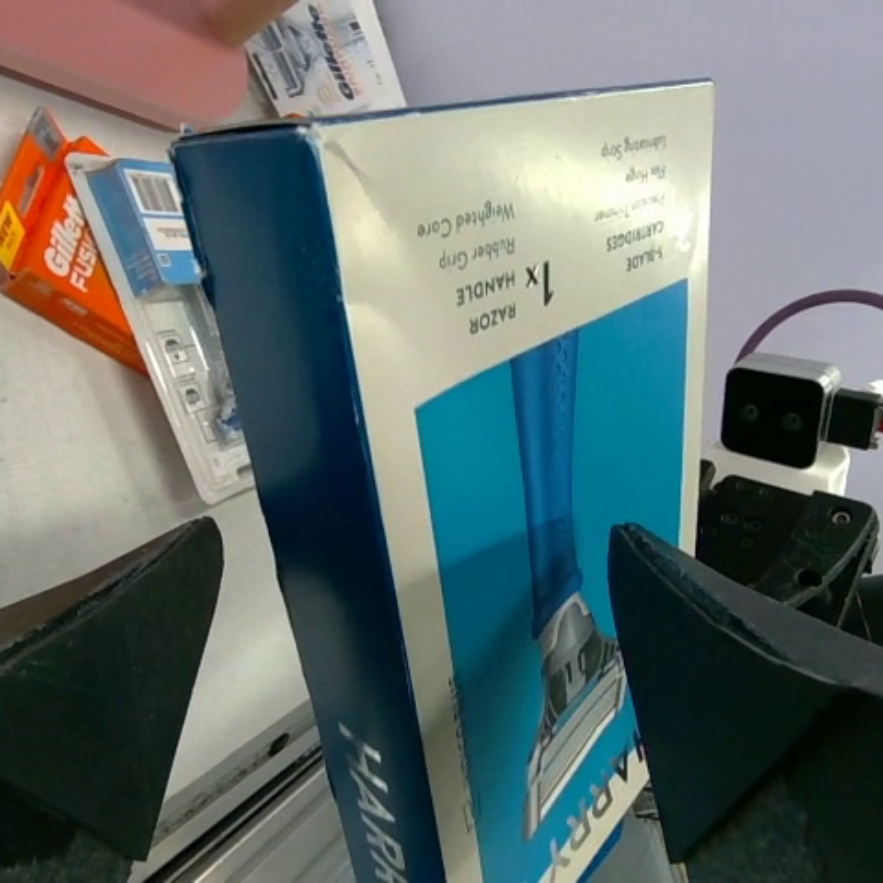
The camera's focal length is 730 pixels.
Operator: Turning the photo upside down by flipping it top to bottom, on which side would the orange pack appear, left or right?
Robot: Left.
Operator: Someone who gets it right says the orange pack is on which side of the gripper in the camera view, right or left?
Robot: Left.
